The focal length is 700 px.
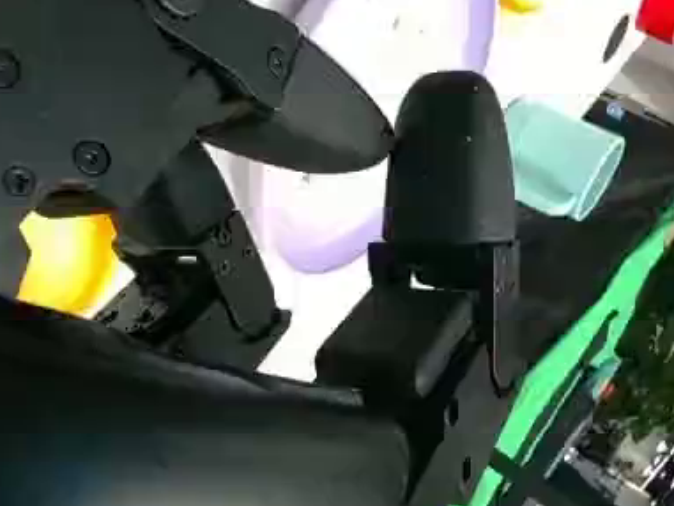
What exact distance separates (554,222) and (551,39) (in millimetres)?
489

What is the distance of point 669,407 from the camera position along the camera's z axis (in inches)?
155.28

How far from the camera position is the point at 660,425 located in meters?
3.979

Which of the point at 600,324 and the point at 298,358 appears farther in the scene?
the point at 600,324

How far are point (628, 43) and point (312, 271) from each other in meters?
0.592

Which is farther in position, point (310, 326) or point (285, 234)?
point (310, 326)

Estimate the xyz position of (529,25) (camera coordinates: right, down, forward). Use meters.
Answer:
(0.148, -0.175, 0.521)

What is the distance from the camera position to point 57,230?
0.263m

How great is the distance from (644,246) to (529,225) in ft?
0.743

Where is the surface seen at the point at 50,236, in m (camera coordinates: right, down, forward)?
(-0.101, -0.006, 0.261)

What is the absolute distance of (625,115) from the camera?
1113 millimetres

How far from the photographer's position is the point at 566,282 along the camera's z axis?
98.5 centimetres

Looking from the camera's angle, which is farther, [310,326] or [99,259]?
[310,326]

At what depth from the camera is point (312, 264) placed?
0.376 metres

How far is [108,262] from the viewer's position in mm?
285

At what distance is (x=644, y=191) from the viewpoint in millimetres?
1059

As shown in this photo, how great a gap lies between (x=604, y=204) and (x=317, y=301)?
2.400 ft

